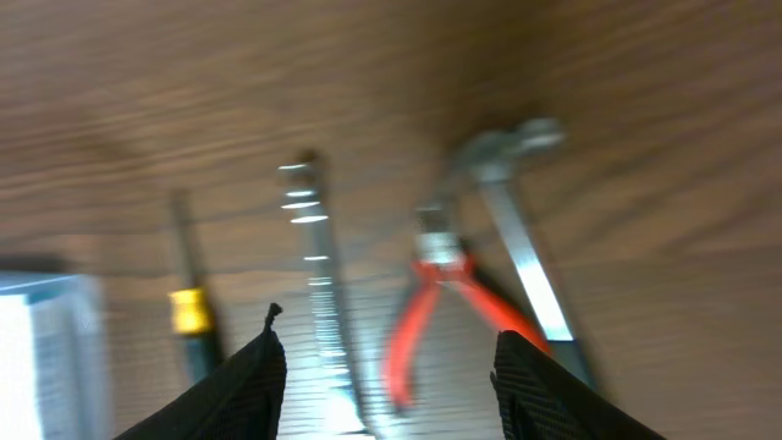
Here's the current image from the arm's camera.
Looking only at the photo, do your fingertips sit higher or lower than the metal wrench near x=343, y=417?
The fingertips are higher in the photo.
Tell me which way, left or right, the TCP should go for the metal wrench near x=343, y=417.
That's left.
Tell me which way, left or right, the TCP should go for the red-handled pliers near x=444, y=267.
That's right.
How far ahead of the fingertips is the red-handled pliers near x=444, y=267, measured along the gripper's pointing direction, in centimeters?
That'd be 9.9 centimeters.
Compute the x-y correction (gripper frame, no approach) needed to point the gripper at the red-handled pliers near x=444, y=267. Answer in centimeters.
Shift 2.8 centimeters to the right and 3.4 centimeters down.
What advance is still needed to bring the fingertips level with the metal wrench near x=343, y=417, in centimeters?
Approximately 7.7 centimeters.
